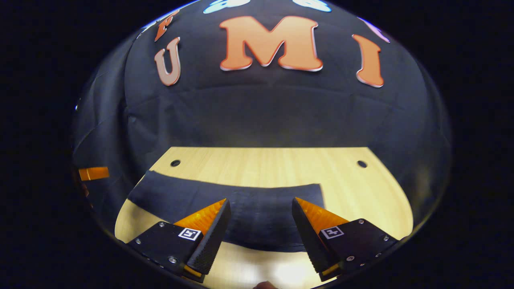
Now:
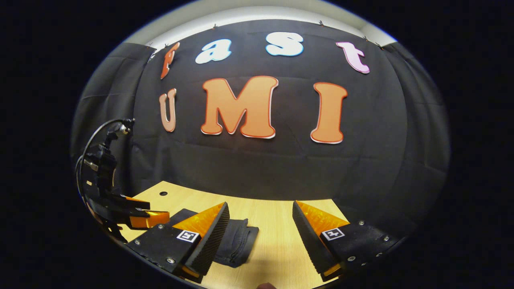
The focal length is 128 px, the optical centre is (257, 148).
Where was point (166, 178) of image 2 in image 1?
[175, 142]
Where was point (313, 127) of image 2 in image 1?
[359, 67]
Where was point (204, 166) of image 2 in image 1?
[227, 114]
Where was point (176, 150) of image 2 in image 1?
[184, 103]
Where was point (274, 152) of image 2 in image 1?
[320, 86]
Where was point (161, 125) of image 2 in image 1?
[160, 82]
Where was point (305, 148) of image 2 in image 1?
[352, 86]
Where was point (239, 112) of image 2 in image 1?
[276, 44]
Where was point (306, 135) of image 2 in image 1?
[353, 73]
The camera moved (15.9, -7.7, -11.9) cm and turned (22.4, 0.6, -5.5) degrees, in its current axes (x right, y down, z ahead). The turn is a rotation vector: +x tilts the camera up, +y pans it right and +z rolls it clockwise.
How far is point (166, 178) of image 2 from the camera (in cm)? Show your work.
Same point in image 1: (175, 142)
Lens distortion: too large to triangulate
Depth ≈ 72.6 cm
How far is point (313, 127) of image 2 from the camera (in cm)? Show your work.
Same point in image 1: (359, 67)
Lens distortion: too large to triangulate
Depth ≈ 48.6 cm
